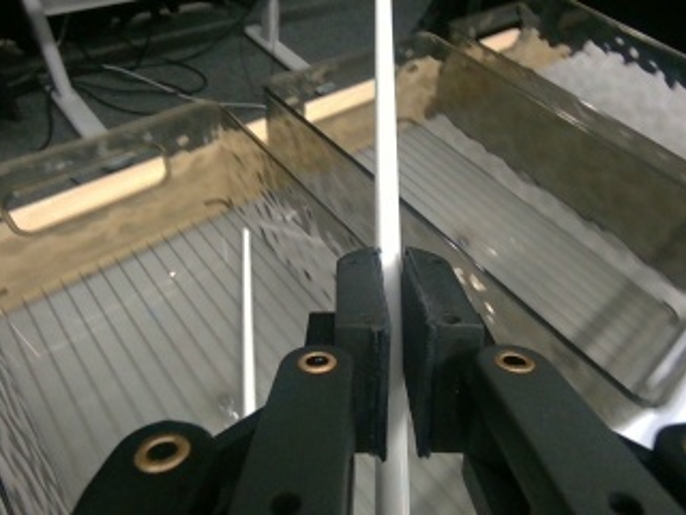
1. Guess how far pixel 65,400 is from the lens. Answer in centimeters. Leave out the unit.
22.3
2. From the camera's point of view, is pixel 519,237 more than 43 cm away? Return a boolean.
False
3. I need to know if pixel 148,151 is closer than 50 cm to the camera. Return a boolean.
True
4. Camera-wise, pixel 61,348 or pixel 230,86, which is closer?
pixel 61,348
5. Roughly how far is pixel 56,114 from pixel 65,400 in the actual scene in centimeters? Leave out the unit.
143.5
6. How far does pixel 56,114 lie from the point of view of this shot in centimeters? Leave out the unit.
137.0
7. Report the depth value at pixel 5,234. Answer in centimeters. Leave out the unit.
23.5
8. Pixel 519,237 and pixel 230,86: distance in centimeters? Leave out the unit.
143.7
